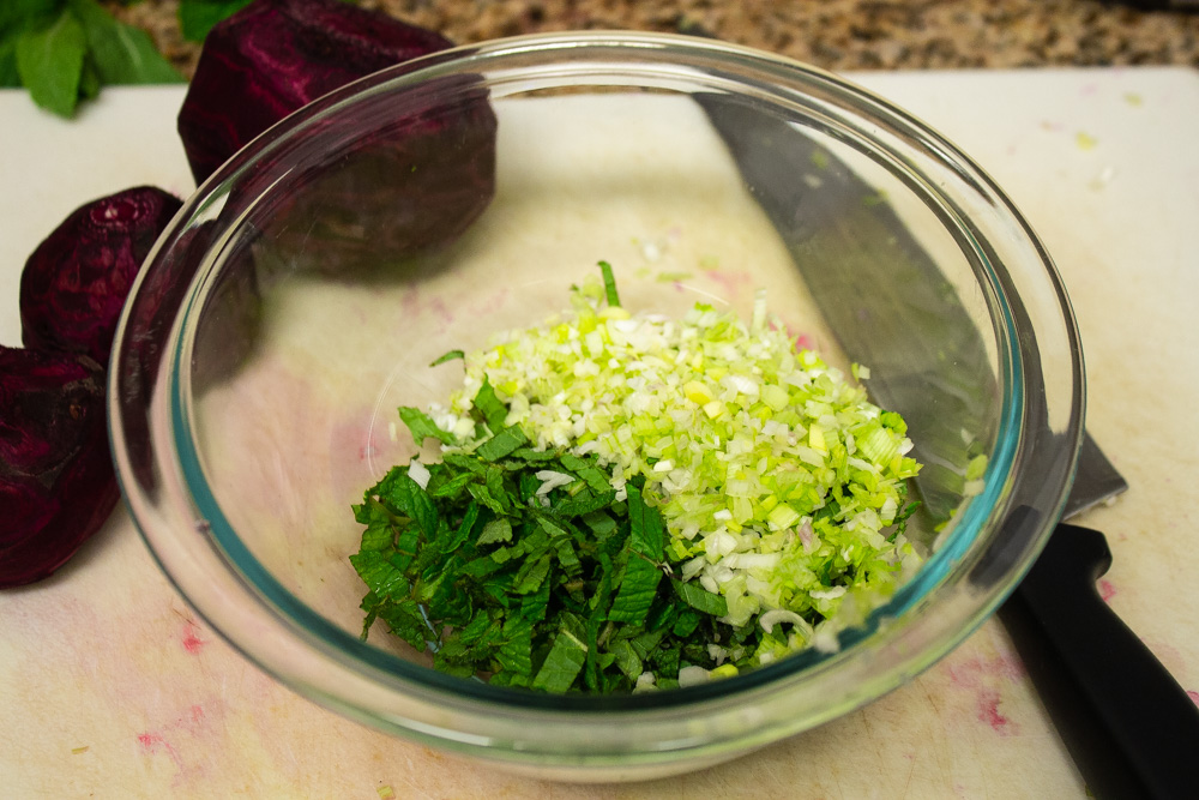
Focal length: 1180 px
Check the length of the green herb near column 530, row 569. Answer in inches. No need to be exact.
4
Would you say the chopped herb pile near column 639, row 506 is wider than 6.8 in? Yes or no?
No.
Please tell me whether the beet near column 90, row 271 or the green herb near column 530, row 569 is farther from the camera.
beet
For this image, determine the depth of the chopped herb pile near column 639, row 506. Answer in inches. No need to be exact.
10
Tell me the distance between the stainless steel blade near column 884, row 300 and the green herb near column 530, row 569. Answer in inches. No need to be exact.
5
